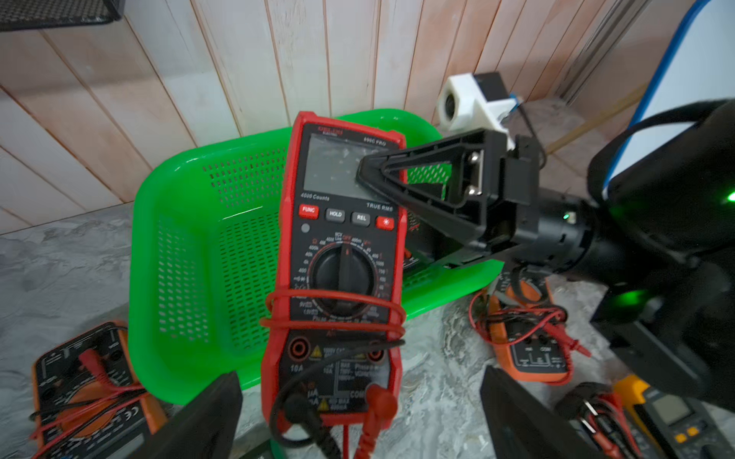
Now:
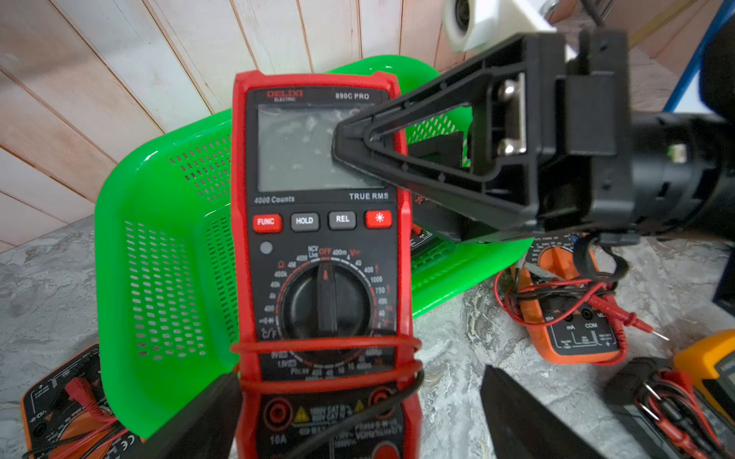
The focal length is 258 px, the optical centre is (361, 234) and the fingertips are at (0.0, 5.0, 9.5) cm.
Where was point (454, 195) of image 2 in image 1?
[436, 214]
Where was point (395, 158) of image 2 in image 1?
[400, 185]
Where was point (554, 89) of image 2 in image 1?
[499, 162]
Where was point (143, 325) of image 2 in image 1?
[164, 305]
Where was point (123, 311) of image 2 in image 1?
[151, 290]
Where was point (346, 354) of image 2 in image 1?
[354, 311]
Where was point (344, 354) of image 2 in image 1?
[353, 310]
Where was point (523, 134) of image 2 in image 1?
[480, 184]
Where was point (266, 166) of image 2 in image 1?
[311, 174]
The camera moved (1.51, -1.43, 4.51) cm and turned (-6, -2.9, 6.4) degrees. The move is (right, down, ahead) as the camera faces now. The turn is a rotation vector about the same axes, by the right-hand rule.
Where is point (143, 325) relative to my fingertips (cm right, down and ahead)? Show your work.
In image 1: (164, 305)
Lens distortion: small
With the camera's turn undone = (164, 305) rotated by (6, 2.9, -6.4) degrees = (196, 294)
Parallax in x = 196 - 143 = 53 px
Pixels from centre = 196 - 361 = -165 px
Depth = (focal length × move right - pixels from centre × move ahead) / parallax = (258 × 1.51 - (-165) × 4.51) / 53 = (389.58 - (-744.15)) / 53 = 1133.73 / 53 = 21.4 cm
Right of the camera ≈ -18.1 cm
Down from the camera ≈ 7.0 cm
From the fingertips = (right, down, depth) - fingertips = (-18.1, 7.0, 21.4) - (0.0, 5.0, 9.5) = (-18.1, 2.0, 11.9) cm
Is that point where the fingertips would close? no
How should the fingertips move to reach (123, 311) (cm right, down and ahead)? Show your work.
In image 1: (151, 290)
Lens distortion: small
With the camera's turn undone = (151, 290) rotated by (6, 2.9, -6.4) degrees = (181, 282)
Parallax in x = 181 - 123 = 58 px
Pixels from centre = 181 - 361 = -180 px
Depth = (focal length × move right - pixels from centre × move ahead) / parallax = (258 × 1.51 - (-180) × 4.51) / 58 = (389.58 - (-811.8)) / 58 = 1201.38 / 58 = 20.7 cm
Right of the camera ≈ -19.1 cm
Down from the camera ≈ 5.8 cm
From the fingertips = (right, down, depth) - fingertips = (-19.1, 5.8, 20.7) - (0.0, 5.0, 9.5) = (-19.1, 0.8, 11.2) cm
Is that point where the fingertips would close? no
